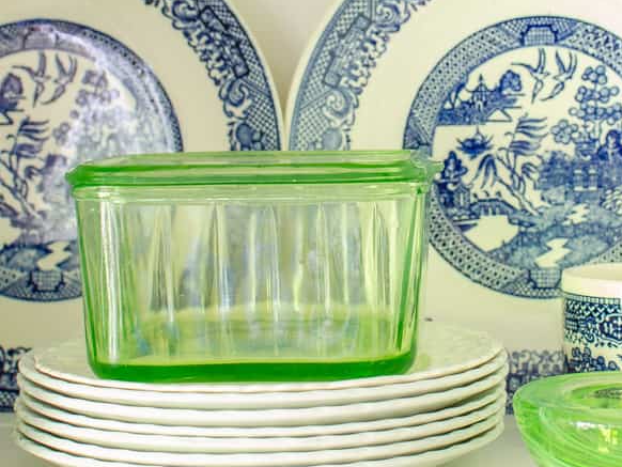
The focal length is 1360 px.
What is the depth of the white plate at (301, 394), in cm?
74.3
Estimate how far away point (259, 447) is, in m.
0.74
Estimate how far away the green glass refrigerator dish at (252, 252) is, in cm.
77.6
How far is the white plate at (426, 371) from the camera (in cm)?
79.4
